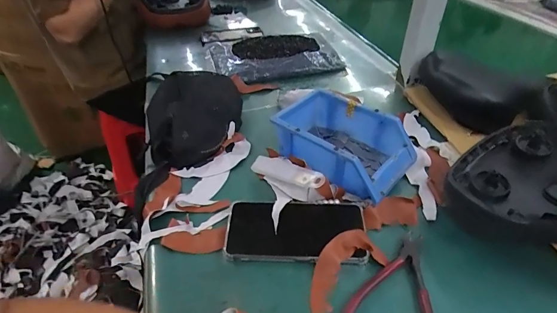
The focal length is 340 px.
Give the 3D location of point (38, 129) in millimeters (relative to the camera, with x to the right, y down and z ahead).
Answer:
(-1189, -135, 1686)

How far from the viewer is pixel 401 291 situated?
14.38 inches

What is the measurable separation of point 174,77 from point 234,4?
71.0 cm

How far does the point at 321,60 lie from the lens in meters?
0.769

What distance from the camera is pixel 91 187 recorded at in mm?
1470

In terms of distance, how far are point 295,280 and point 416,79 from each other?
486mm

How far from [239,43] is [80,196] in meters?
1.022

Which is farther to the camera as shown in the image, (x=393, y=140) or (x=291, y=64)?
(x=291, y=64)

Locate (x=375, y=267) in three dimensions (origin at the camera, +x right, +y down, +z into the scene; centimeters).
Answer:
(10.8, 12.4, 37.9)

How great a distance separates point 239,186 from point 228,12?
0.947 m

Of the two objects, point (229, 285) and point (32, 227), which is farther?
point (32, 227)

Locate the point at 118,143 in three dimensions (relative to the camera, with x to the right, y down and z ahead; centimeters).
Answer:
(-62.4, -5.3, 132.9)

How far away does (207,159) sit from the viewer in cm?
52.8

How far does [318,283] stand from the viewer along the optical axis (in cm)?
36.9

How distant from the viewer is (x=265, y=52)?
779 mm

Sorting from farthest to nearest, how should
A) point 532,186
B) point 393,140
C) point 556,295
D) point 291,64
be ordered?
point 291,64 → point 393,140 → point 532,186 → point 556,295

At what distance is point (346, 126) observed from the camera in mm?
523

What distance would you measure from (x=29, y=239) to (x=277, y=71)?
3.752 feet

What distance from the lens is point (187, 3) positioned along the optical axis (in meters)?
1.062

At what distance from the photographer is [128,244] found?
1.098 m

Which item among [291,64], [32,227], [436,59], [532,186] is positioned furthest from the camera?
[32,227]

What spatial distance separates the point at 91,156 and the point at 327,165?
1.633 m
